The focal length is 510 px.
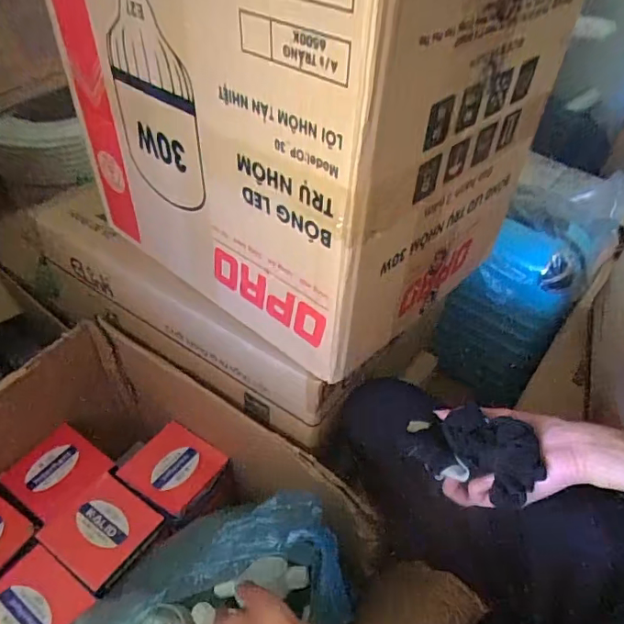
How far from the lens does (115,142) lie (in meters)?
0.583

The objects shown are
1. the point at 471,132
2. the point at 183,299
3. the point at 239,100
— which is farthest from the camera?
the point at 183,299

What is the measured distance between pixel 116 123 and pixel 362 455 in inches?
18.72

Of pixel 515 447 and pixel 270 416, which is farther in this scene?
pixel 270 416

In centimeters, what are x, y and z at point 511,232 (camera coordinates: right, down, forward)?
(34.1, -13.1, 90.2)

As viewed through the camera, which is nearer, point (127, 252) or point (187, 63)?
point (187, 63)

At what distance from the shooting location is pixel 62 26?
54.7 centimetres

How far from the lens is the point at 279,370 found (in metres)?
0.557

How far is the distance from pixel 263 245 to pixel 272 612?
335 mm

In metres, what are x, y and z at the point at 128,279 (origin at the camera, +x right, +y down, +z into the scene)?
(-0.237, -0.038, 0.662)

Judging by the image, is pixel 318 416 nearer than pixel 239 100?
No

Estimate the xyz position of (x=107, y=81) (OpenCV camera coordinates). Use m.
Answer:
(-0.205, -0.227, 0.530)

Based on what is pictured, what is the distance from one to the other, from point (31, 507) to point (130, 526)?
5.67 inches

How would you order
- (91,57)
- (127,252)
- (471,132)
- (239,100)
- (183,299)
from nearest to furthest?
1. (239,100)
2. (471,132)
3. (91,57)
4. (183,299)
5. (127,252)

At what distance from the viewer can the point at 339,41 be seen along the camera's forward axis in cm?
32.9

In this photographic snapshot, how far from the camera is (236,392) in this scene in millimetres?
628

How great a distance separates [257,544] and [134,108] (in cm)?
44.4

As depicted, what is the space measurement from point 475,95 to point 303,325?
0.805 feet

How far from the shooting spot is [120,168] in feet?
1.972

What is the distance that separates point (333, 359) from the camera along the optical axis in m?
0.489

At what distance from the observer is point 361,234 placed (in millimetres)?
405

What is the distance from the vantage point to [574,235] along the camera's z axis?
900 millimetres

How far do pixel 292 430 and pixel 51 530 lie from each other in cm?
36.0
